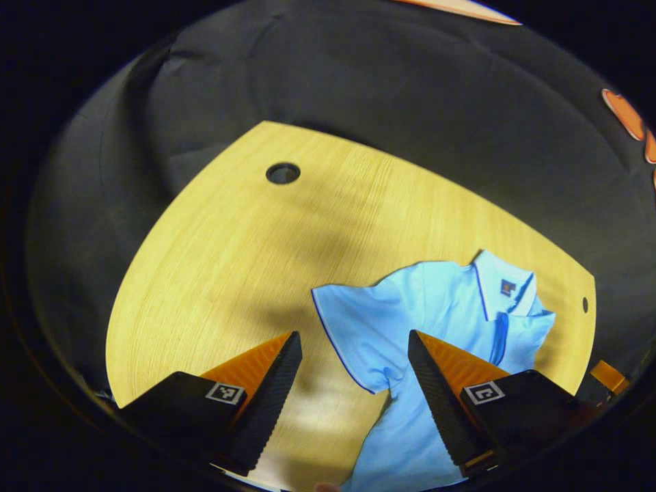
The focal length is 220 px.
Not the pixel distance, the real one: how far is the spot at [298, 132] from the spot at [281, 352]?
(A) 0.248 m
(B) 0.850 m
(C) 0.459 m
(D) 0.134 m
(C) 0.459 m
Not the pixel distance, the real one: how far is the spot at [168, 238] from the spot at [431, 260]?
(A) 0.698 m
(B) 0.243 m
(C) 0.144 m
(D) 0.412 m
(D) 0.412 m
Not the pixel distance, the real one: how far is the spot at [391, 137] from the spot at [223, 167]?
(A) 0.308 m
(B) 0.194 m
(C) 0.488 m
(A) 0.308 m
